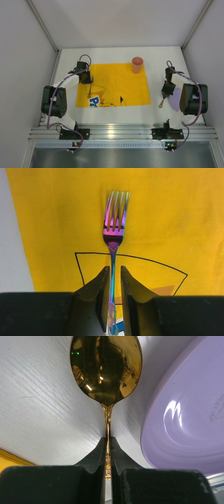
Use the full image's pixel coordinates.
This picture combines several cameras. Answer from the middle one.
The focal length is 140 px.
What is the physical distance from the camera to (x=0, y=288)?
7.04 inches

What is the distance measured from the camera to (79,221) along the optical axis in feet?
0.536

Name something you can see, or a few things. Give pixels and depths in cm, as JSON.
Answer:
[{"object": "rainbow-tinted fork", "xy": [113, 232], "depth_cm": 16.8}]

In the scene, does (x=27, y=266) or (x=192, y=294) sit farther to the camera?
(x=192, y=294)

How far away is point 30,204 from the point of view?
151 millimetres

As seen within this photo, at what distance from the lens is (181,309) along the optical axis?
0.103 ft

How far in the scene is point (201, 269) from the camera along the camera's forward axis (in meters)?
0.210

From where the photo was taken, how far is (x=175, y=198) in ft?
0.559

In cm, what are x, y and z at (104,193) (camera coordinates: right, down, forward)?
(-1.0, -6.8, 15.7)

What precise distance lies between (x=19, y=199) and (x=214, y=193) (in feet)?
0.773

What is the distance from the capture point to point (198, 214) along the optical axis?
0.593ft

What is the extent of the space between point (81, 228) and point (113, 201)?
50 mm

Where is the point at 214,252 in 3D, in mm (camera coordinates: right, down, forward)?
(151, -1, 203)

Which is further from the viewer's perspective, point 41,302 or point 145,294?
point 145,294

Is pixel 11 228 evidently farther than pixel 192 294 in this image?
No

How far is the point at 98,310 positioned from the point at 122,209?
5.09 inches

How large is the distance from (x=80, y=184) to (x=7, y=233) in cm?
10.3

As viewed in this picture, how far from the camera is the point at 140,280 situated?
0.202m
